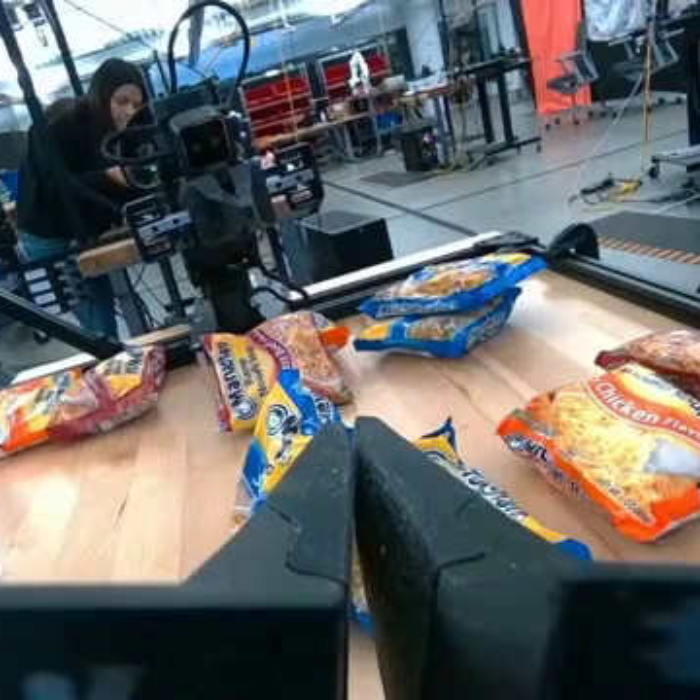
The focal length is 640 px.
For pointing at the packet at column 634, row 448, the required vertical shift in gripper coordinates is down.
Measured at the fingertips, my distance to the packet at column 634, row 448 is 0.274m.
